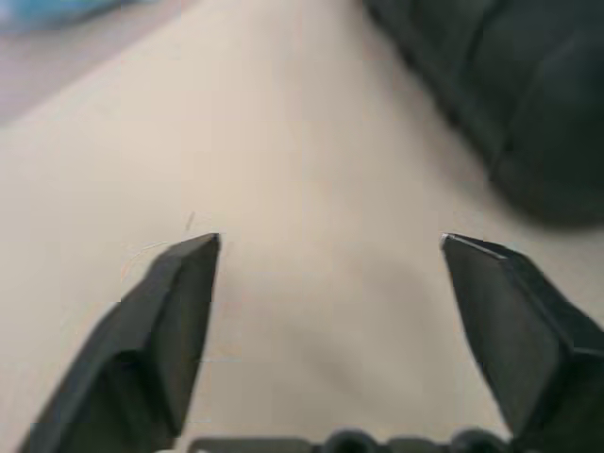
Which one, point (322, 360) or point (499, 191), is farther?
point (499, 191)

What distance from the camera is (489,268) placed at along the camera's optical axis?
8.0 centimetres

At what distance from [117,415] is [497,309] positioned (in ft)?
0.24

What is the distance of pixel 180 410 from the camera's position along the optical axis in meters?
0.07

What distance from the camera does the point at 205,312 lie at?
3.44 inches

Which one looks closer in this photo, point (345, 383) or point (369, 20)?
point (345, 383)

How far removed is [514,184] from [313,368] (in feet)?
0.31

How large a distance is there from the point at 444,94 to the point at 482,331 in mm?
115

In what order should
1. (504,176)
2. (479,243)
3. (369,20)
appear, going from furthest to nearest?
(369,20), (504,176), (479,243)

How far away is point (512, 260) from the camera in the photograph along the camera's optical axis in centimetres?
7.6

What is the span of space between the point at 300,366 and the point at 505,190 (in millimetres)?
98

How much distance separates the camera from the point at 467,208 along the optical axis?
13.7 cm

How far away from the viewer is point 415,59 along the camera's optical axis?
0.18 m

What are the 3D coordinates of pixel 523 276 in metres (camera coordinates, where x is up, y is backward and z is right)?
(-0.009, -0.071, 0.042)

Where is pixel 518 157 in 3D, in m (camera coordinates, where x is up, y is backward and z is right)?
(0.025, -0.128, 0.075)

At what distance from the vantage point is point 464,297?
3.55 inches

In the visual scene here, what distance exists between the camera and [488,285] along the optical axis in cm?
8.0

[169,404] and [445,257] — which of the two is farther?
[445,257]

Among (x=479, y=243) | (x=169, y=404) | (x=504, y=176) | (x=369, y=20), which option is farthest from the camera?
(x=369, y=20)

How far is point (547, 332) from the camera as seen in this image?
6.2cm

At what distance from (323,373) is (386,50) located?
17.4cm

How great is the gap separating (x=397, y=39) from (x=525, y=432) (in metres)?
0.18

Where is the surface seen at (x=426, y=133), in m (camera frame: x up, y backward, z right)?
(0.042, -0.163, 0.054)
